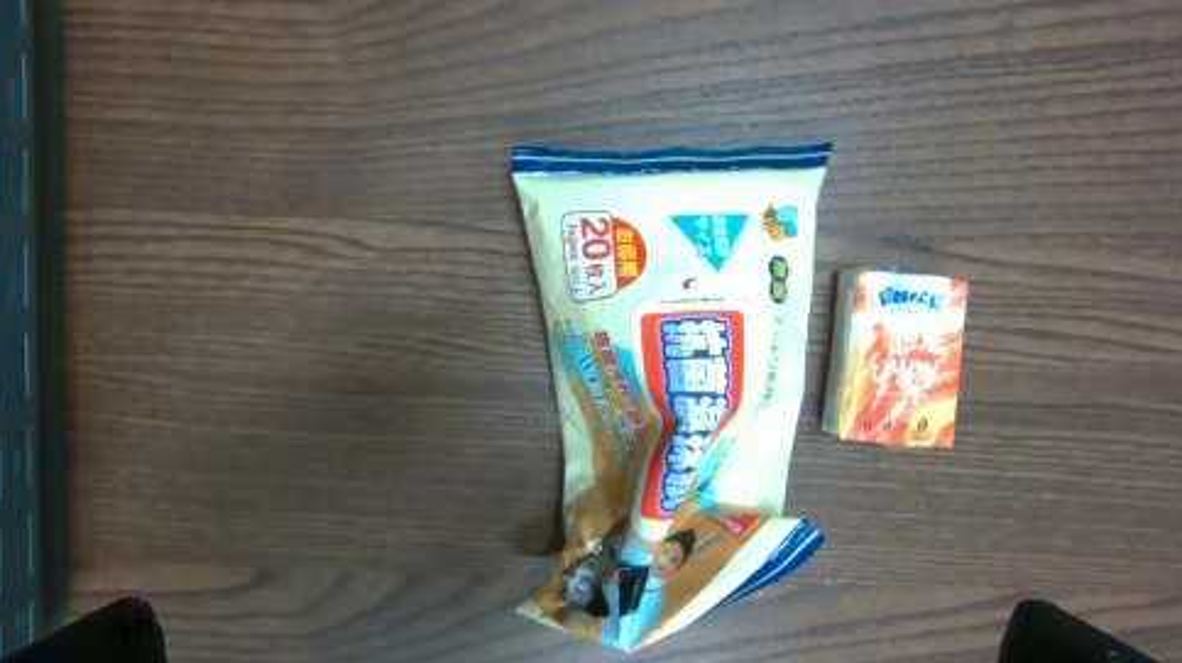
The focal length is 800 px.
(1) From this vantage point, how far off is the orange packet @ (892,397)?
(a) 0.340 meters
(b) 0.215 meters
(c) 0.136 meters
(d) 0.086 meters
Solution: a
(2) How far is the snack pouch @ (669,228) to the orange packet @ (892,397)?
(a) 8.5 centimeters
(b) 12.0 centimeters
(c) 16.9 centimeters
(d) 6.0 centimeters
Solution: b
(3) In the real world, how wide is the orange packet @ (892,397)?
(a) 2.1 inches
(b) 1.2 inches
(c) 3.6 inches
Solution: a
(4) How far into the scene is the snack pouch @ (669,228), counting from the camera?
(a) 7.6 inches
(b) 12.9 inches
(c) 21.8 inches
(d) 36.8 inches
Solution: b
